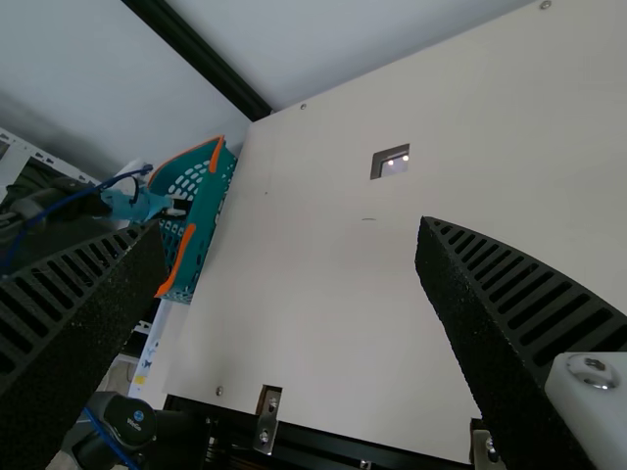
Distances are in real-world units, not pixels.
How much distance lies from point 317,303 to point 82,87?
0.880 metres

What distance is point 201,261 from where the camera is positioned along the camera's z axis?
76.6 centimetres

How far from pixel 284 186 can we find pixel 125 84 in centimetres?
54.3

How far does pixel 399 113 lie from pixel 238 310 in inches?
16.32

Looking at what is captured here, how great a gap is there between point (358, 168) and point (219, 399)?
414 millimetres

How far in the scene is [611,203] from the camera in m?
0.373

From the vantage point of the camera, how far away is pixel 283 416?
494 mm

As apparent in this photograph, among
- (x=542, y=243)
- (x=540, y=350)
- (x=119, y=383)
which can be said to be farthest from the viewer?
(x=119, y=383)

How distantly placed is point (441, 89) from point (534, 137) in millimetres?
179

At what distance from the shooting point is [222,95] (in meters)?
0.854

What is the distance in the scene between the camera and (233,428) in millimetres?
542

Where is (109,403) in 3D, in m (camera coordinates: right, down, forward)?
(-0.248, 0.206, 0.462)

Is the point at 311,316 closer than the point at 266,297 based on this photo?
Yes

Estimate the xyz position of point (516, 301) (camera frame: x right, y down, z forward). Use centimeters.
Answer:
(4.3, 1.4, 8.1)

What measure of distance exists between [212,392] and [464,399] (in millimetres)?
384

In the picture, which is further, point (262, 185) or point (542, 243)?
point (262, 185)

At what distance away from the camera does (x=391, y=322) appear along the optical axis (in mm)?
461

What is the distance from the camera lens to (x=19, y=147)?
3.560ft

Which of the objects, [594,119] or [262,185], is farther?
[262,185]

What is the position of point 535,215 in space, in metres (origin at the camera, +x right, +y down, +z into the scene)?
(0.239, -0.020, 0.412)

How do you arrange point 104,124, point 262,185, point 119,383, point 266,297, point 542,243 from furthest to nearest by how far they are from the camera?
1. point 119,383
2. point 104,124
3. point 262,185
4. point 266,297
5. point 542,243

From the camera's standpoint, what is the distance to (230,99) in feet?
2.813

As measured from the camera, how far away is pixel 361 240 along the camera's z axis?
54.5 cm
